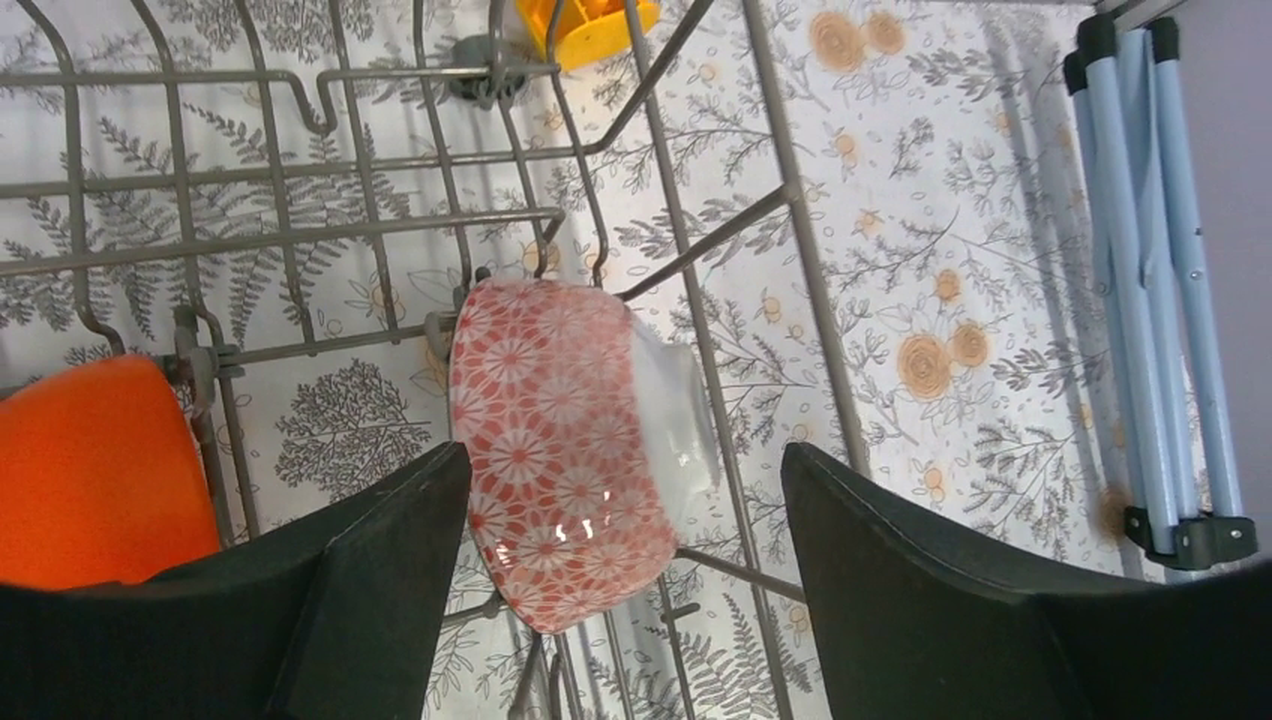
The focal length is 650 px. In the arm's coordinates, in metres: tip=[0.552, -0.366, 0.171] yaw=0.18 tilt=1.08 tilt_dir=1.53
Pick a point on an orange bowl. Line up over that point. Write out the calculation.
Orange bowl: at (108, 518)
Spot straight below the gripper: (600, 450)
Offset right in the image ≈ -0.111 m
Offset up in the image ≈ -0.016 m
Image right, in the arm's axes = (cos(yaw), sin(yaw)) = (cos(0.18), sin(0.18)) = (0.984, 0.179)
Image up, in the arm's axes = (-sin(yaw), cos(yaw)) = (-0.179, 0.984)
Move = offset right × image right + offset up × image up = -0.111 × (0.984, 0.179) + (-0.016) × (-0.179, 0.984) = (-0.106, -0.036) m
Target = tip + move = (0.552, -0.366) + (-0.106, -0.036) = (0.446, -0.402) m
Length of the move = √((-0.106)² + (-0.036)²) = 0.112 m
Lined up to begin with (within 0.02 m)? 0.112 ≥ 0.02, so no
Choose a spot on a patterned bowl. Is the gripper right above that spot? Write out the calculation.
Patterned bowl: at (581, 423)
Spot straight below the gripper: (600, 450)
Offset right in the image ≈ -0.006 m
Offset up in the image ≈ 0.006 m
Image right, in the arm's axes = (cos(yaw), sin(yaw)) = (cos(0.18), sin(0.18)) = (0.984, 0.179)
Image up, in the arm's axes = (-sin(yaw), cos(yaw)) = (-0.179, 0.984)
Move = offset right × image right + offset up × image up = -0.006 × (0.984, 0.179) + 0.006 × (-0.179, 0.984) = (-0.007, 0.005) m
Target = tip + move = (0.552, -0.366) + (-0.007, 0.005) = (0.545, -0.361) m
Length of the move = √((-0.007)² + 0.005²) = 0.009 m
Lined up (within 0.02 m)? 0.009 < 0.02, so yes
